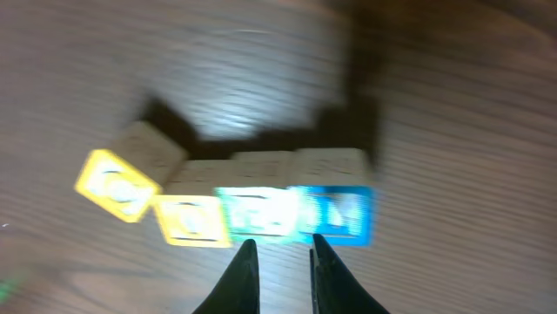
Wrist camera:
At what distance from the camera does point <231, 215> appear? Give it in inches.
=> The depth is 4.6 inches.
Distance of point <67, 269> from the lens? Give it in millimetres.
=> Roughly 211 millimetres.
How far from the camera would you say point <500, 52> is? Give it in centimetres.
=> 10.1 centimetres, roughly.
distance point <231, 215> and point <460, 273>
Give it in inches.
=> 5.2 inches or so.
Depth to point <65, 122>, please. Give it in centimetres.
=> Close to 14.5 centimetres.
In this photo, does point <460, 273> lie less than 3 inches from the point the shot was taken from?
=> No
